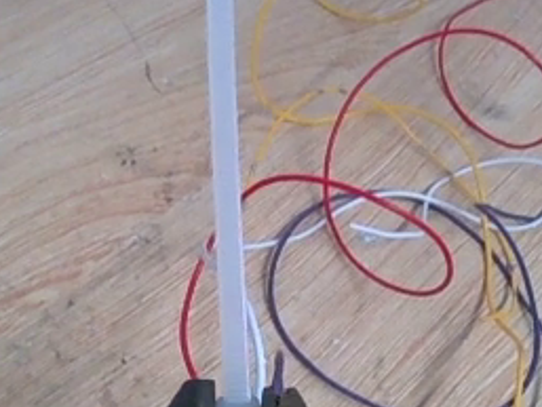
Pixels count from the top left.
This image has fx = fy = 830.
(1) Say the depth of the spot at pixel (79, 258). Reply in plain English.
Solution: Maybe 268 mm.
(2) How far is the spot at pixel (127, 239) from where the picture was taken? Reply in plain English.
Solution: That's 277 mm.
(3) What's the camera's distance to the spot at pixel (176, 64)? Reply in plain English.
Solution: I'd say 335 mm.
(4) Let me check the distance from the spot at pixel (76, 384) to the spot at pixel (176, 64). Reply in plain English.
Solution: roughly 145 mm
